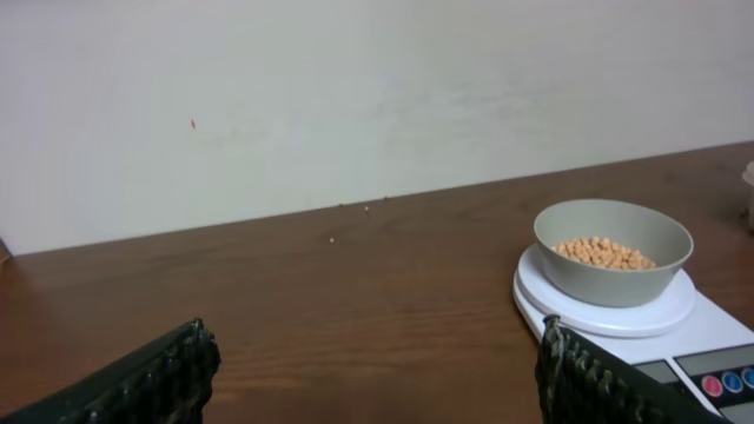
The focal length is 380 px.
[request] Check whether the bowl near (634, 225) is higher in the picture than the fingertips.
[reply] Yes.
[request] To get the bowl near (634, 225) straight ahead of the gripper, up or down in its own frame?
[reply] To aim directly at the bowl near (634, 225), the end effector must shift, in its own frame, down.
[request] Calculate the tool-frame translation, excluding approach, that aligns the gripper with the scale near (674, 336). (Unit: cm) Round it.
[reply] Move the gripper 23 centimetres right and 14 centimetres down.
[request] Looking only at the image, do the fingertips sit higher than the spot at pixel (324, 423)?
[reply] Yes.
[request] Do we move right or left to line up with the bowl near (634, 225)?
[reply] The answer is right.
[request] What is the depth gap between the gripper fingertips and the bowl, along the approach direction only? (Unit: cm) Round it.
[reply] That'd be 24 centimetres.
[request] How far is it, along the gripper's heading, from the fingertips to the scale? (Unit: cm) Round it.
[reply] Looks like 15 centimetres.
